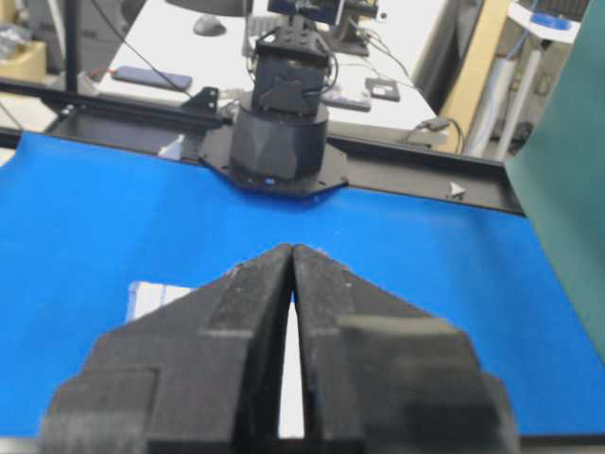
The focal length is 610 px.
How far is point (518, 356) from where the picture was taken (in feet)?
1.83

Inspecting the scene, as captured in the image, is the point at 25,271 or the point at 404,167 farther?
the point at 404,167

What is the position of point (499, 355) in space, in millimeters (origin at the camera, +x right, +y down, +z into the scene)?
(182, 108, 557)

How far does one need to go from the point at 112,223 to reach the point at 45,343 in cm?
18.2

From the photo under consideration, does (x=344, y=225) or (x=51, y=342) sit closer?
(x=51, y=342)

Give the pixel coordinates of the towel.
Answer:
(152,298)

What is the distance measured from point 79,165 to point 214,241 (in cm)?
22.3

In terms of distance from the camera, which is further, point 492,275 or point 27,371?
point 492,275

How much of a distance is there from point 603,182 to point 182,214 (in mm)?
420

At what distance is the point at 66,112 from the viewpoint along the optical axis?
91.5 centimetres

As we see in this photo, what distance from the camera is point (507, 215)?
0.77m

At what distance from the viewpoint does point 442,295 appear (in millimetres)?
623

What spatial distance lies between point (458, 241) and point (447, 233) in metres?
0.02

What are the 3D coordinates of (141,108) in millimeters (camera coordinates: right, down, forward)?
(-235, -190, 917)

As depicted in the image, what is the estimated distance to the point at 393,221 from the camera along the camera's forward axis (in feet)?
2.36

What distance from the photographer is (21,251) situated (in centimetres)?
58.2

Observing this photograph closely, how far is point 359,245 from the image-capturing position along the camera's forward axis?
668 mm

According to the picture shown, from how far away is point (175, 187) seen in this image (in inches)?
28.28
